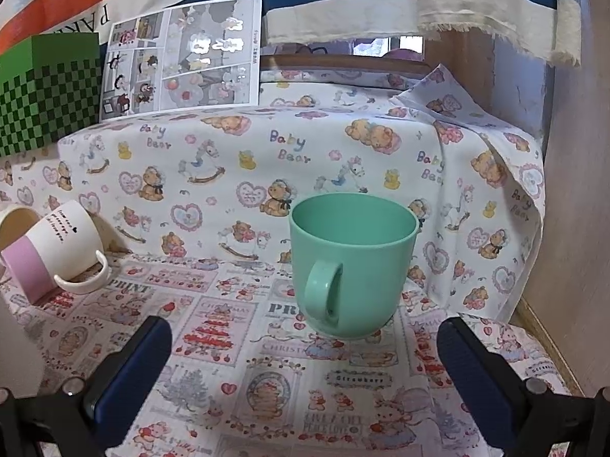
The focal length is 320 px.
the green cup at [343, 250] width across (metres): 0.077
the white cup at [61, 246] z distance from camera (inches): 9.5
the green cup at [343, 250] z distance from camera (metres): 0.182
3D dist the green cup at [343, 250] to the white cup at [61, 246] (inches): 10.6
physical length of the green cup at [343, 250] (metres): 0.116
